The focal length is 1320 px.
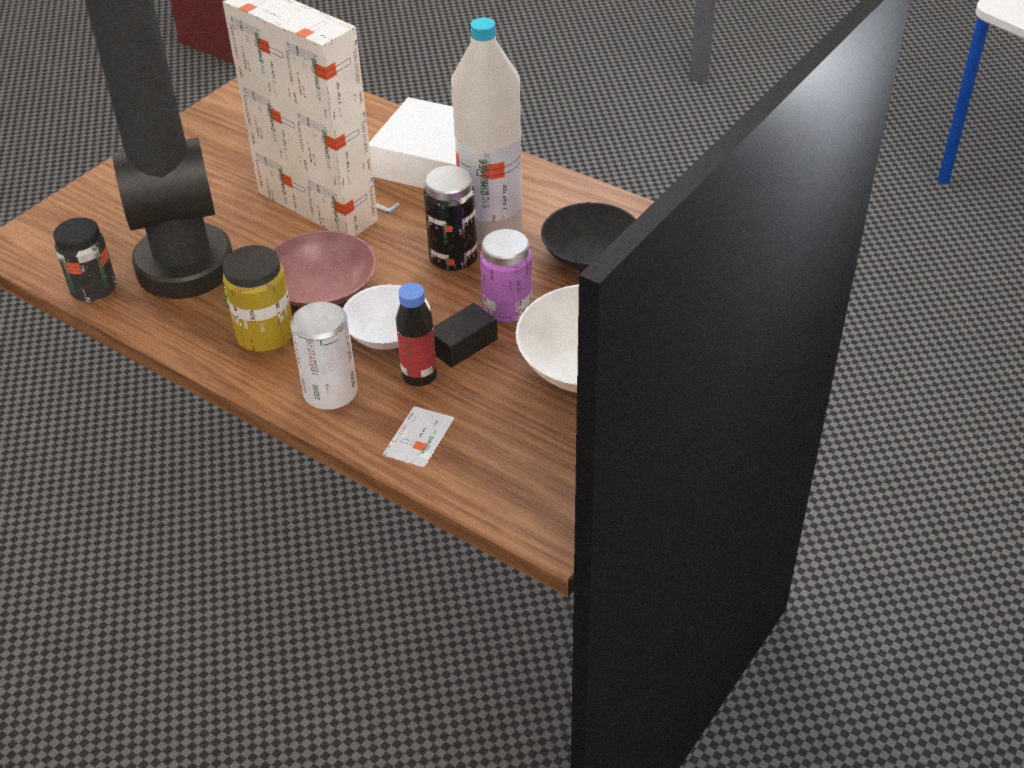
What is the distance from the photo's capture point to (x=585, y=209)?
5.959 ft

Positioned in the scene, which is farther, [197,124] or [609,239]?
[197,124]

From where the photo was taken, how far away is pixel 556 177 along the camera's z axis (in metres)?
1.924

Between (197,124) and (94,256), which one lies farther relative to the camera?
(197,124)

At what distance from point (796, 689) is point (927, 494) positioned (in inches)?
20.40

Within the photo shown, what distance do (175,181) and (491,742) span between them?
1020 millimetres

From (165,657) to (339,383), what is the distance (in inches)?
35.60

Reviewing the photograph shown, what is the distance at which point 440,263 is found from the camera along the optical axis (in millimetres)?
1763

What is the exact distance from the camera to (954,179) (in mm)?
3168

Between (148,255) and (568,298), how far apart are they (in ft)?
1.860

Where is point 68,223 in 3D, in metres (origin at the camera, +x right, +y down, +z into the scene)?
(-0.573, -0.207, 1.703)

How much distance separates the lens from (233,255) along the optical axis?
1.614 metres

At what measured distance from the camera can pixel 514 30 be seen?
372.5 cm

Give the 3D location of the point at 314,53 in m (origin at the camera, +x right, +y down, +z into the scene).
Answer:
(-0.245, -0.410, 1.636)

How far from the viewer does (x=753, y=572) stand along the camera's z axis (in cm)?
195.8

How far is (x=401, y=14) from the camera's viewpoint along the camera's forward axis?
3.805 metres

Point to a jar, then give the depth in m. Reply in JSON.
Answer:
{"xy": [84, 259], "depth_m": 1.691}

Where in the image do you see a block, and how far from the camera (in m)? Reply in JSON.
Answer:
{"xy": [464, 334], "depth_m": 1.628}

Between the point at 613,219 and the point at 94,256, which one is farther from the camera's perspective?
the point at 613,219
